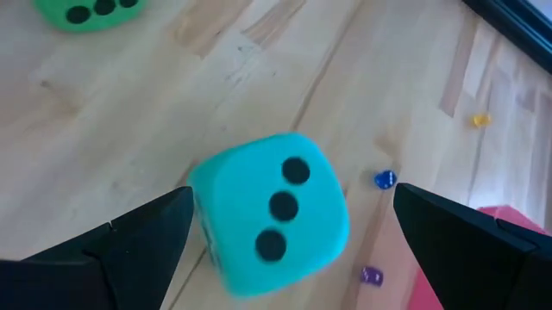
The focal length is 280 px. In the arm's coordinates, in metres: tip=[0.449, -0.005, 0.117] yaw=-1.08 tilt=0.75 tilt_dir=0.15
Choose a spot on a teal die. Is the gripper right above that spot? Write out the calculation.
Teal die: at (271, 207)
Spot straight below the gripper: (270, 215)
Error right in the image ~ 0.000 m
Error up in the image ~ 0.004 m
Image right, in the arm's axes = (cos(yaw), sin(yaw)) = (cos(-1.08), sin(-1.08)) = (0.471, -0.882)
Image up, in the arm's axes = (-sin(yaw), cos(yaw)) = (0.882, 0.471)
Move = error right * image right + error up * image up = 0.000 * (0.471, -0.882) + 0.004 * (0.882, 0.471) = (0.004, 0.002) m
New position = tip + move = (0.449, -0.005) + (0.004, 0.002) = (0.453, -0.003) m
Distance to move = sqrt(0.004**2 + 0.002**2) = 0.004 m
Lined up (within 0.02 m)? 0.004 < 0.02, so yes
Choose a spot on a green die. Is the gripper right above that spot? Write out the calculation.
Green die: at (75, 15)
Spot straight below the gripper: (270, 215)
Error right in the image ~ -0.131 m
Error up in the image ~ 0.137 m
Image right, in the arm's axes = (cos(yaw), sin(yaw)) = (cos(-1.08), sin(-1.08)) = (0.471, -0.882)
Image up, in the arm's axes = (-sin(yaw), cos(yaw)) = (0.882, 0.471)
Move = error right * image right + error up * image up = -0.131 * (0.471, -0.882) + 0.137 * (0.882, 0.471) = (0.059, 0.180) m
New position = tip + move = (0.449, -0.005) + (0.059, 0.180) = (0.508, 0.175) m
Distance to move = sqrt(0.059**2 + 0.180**2) = 0.189 m
Lined up (within 0.02 m)? 0.189 >= 0.02, so no
